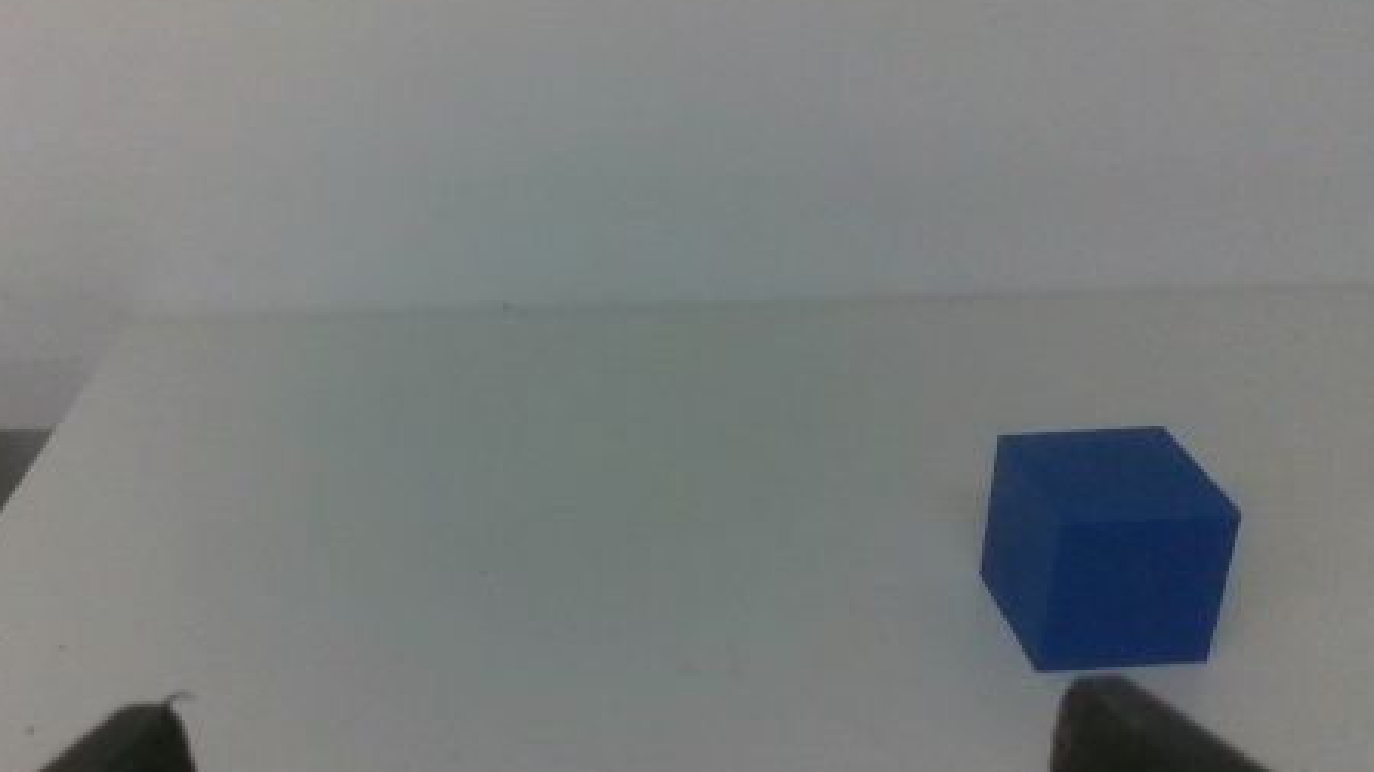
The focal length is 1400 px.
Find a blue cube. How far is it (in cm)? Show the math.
Pixel: (1110, 541)
Endpoints: (982, 556), (1234, 541)
Apparent size = sqrt((1234 - 982)^2 + (556 - 541)^2) = 252 px
Physical size ≈ 7.3 cm
Depth = focal length * physical size / apparent size = 1400 * 7.3 / 252 = 40.6 cm
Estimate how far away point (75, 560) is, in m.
0.464
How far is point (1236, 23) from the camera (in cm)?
57.1
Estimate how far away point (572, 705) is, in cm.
39.4
